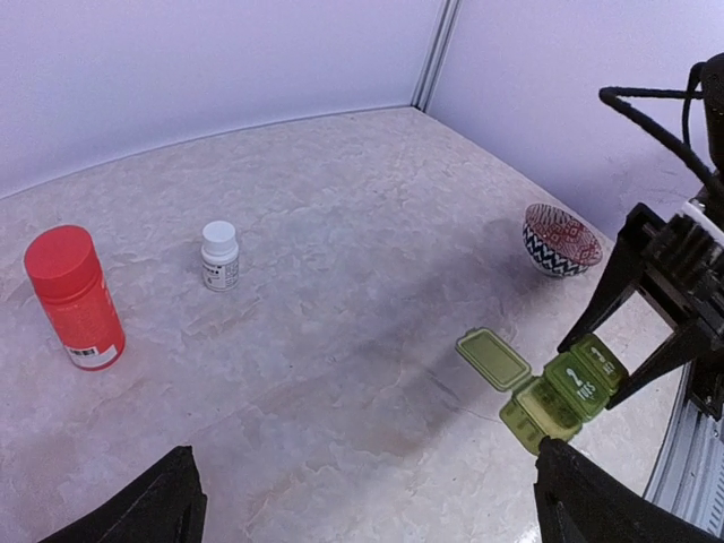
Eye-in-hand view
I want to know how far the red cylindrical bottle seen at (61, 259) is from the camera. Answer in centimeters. The depth is 20.0 cm.
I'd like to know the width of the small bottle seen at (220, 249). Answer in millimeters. The small bottle seen at (220, 249): about 32 mm.
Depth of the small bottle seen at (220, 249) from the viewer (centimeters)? Roughly 31.8 cm from the viewpoint.
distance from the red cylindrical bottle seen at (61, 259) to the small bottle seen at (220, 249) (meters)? ~0.137 m
